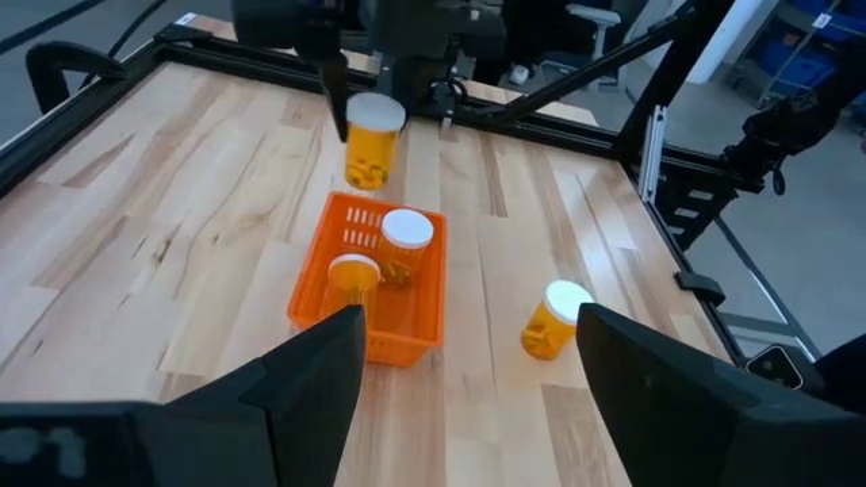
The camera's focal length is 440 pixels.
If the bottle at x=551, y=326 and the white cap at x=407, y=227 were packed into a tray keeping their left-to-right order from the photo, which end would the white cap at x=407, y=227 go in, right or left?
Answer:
left
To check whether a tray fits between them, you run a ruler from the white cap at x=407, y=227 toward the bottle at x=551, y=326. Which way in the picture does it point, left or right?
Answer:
right
